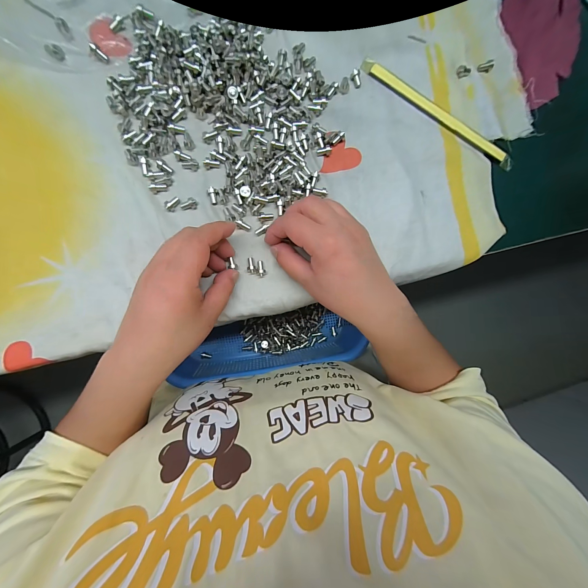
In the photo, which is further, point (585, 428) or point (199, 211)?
point (585, 428)

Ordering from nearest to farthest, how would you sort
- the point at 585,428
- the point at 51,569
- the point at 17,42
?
the point at 51,569
the point at 17,42
the point at 585,428

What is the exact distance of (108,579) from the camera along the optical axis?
0.140 metres

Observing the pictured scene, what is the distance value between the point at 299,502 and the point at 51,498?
7.50 inches

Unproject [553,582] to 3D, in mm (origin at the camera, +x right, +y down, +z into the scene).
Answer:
(139, 155, 139)

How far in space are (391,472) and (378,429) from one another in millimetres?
31

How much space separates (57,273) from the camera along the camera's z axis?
0.792 feet

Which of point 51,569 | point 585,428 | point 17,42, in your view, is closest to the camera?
point 51,569

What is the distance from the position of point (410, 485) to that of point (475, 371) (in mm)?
160

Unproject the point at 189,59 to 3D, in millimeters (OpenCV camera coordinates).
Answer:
(-99, -222, 246)

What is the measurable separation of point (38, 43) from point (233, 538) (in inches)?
16.81

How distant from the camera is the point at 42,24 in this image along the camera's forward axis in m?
0.235

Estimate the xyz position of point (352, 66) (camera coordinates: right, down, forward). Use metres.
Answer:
(0.061, -0.240, 0.274)

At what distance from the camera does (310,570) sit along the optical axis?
144mm

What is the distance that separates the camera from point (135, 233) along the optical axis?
9.69 inches

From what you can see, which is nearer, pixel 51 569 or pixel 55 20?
pixel 51 569

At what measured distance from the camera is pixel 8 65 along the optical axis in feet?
0.761

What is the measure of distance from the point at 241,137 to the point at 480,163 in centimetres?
26.0

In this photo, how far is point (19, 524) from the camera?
6.97 inches

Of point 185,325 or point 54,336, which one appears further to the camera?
point 54,336

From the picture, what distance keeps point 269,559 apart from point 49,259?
292 mm

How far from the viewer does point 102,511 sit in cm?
16.6

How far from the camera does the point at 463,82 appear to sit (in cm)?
29.2
